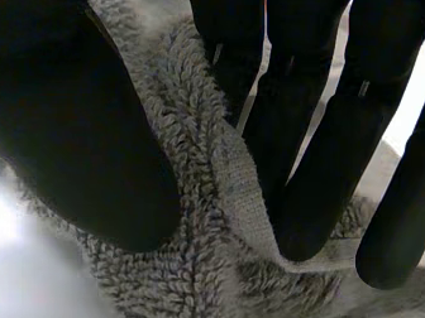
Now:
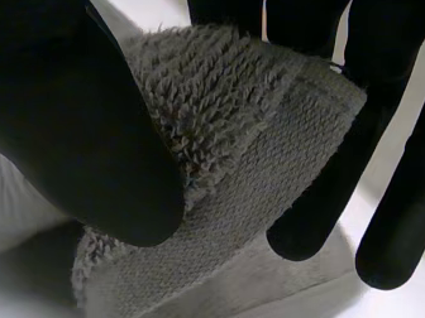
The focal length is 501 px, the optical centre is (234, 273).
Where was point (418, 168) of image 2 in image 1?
on the gripper
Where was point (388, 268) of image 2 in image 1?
on the gripper
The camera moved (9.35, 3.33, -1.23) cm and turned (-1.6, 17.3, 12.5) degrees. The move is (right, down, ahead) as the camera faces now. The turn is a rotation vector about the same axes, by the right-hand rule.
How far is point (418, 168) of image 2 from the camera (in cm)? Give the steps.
In image 1: it moves with the camera, so can't triangulate
Estimated depth: about 12.3 cm
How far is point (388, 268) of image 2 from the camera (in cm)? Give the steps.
In image 1: it moves with the camera, so can't triangulate
Estimated depth: about 12.3 cm
